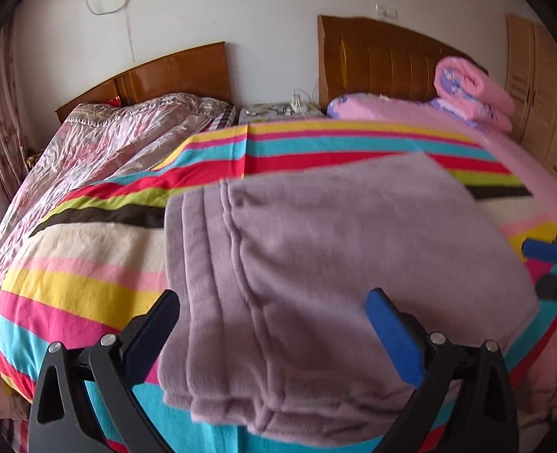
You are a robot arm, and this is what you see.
Q: Give a pixel on a pink floral quilt, and its distance along the optical axis in millimeters. If it isn't there, say missing.
A: (103, 141), 976 millimeters
Q: In this picture, how far from the camera is the striped blanket at (92, 280)? If it isn't there, say missing.
A: 180 millimeters
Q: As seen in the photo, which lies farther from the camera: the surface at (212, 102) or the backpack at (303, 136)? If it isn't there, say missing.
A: missing
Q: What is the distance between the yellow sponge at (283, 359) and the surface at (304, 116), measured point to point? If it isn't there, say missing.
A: missing
Q: Where in the image do you see the mauve fleece pants, and how far from the camera (in millimeters)? If it isn't there, say missing.
A: (341, 266), 139 millimeters
